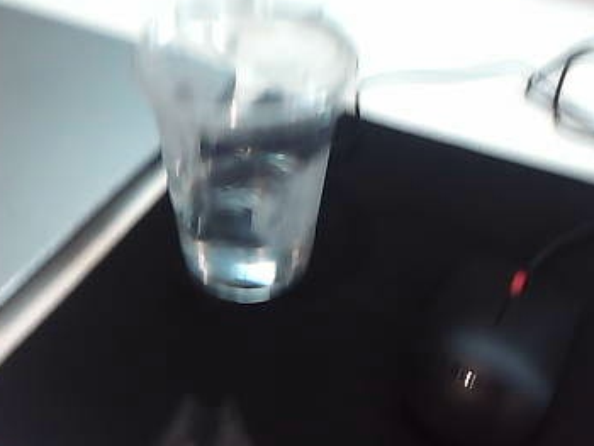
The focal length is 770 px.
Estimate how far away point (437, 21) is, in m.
0.604
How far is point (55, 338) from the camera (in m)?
0.348
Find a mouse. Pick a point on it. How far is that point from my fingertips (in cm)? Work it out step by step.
Where the fingertips would meet: pixel (212, 433), depth ≈ 9.6 cm
Mouse: pixel (499, 326), depth ≈ 32.2 cm
Ahead = object depth - fingertip depth = 32.2 - 9.6 = 22.6 cm
Right of the fingertips ≈ 9.8 cm
Down from the fingertips ≈ 4.3 cm
Distance = √(ahead² + right² + down²) = √(22.6² + 9.8² + 4.3²) = 25.0 cm
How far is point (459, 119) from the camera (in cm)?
49.6
